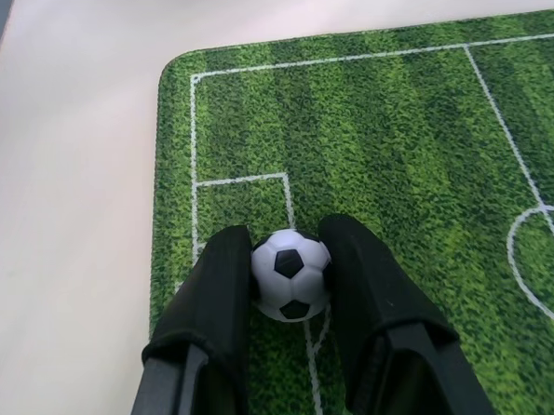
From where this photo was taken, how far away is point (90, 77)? 14.3 centimeters.
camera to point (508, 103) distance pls 13.2 centimeters.
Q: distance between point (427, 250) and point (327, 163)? 4.2 centimeters.
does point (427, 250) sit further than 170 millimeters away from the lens No.
